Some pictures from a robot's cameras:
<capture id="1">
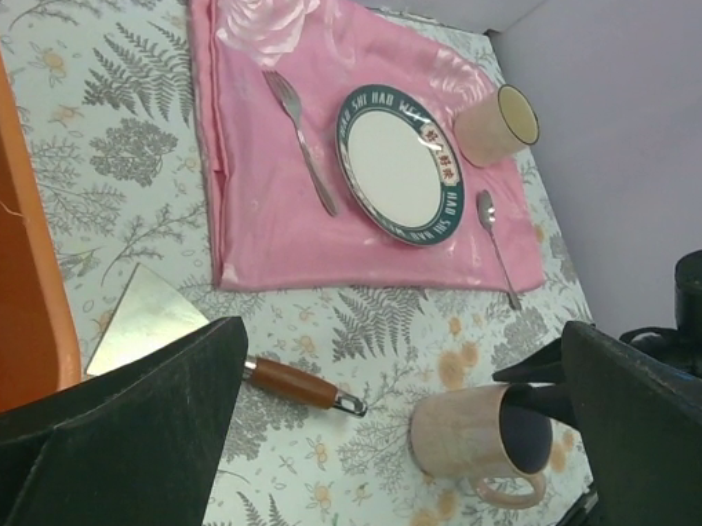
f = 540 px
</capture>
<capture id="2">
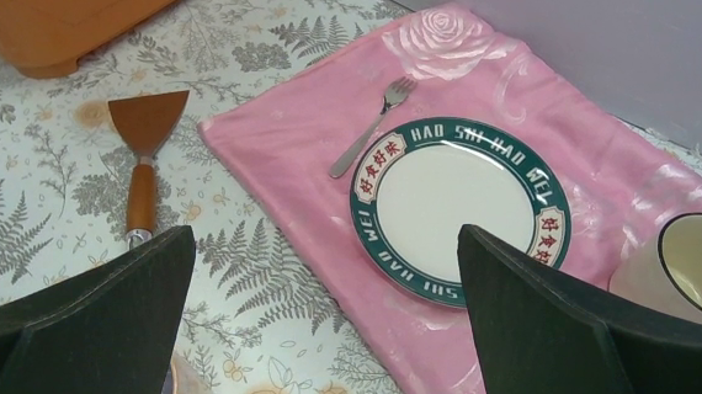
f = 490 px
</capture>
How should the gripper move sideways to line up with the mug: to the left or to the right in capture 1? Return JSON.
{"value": "right"}
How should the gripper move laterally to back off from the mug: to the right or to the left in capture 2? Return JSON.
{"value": "left"}
